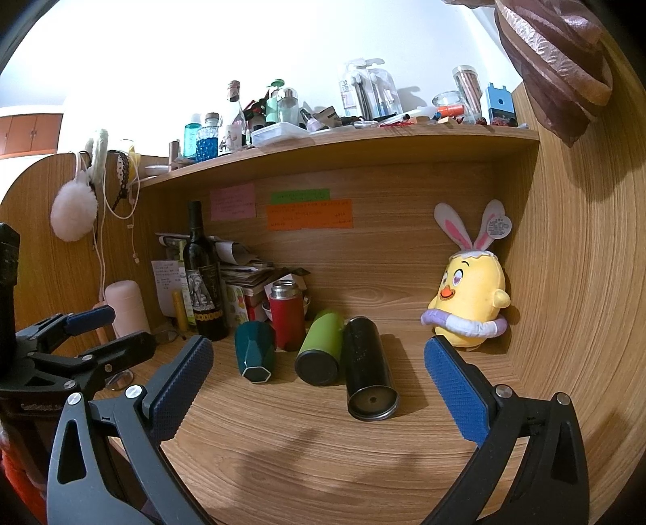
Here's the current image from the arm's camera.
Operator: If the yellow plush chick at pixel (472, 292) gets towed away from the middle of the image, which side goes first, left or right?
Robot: Right.
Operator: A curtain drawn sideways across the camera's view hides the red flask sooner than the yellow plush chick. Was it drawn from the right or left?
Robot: Left.
